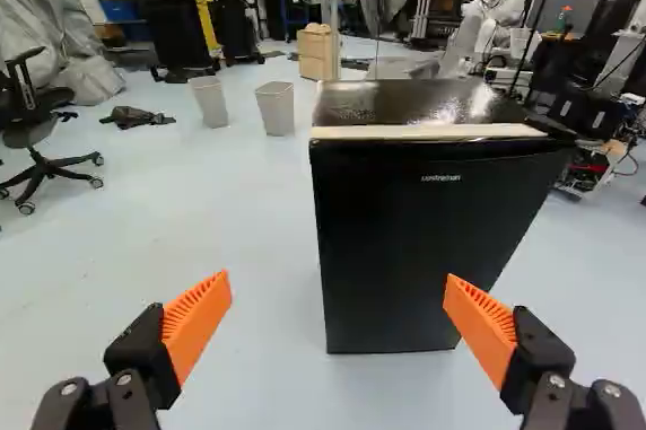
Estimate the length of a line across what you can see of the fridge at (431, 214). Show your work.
Actual span ≈ 46.2 cm
Edge pixels: (316, 219), (539, 210)
Span in the image = √((539 - 316)² + (219 - 210)²) = 223 px
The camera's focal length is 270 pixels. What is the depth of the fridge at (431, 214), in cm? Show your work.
Depth = focal length × actual span / span in the image = 270 × 46.2 / 223 = 55.9 cm
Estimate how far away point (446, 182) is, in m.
0.50
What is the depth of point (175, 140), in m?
2.33
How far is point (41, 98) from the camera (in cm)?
142.7
